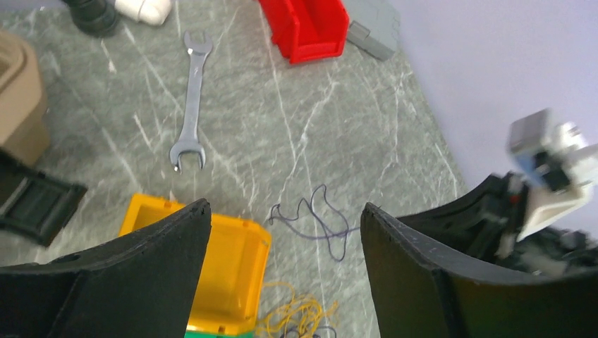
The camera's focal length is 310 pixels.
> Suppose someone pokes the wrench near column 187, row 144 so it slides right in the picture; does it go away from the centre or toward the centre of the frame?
toward the centre
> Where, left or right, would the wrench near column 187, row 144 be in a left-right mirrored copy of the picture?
right
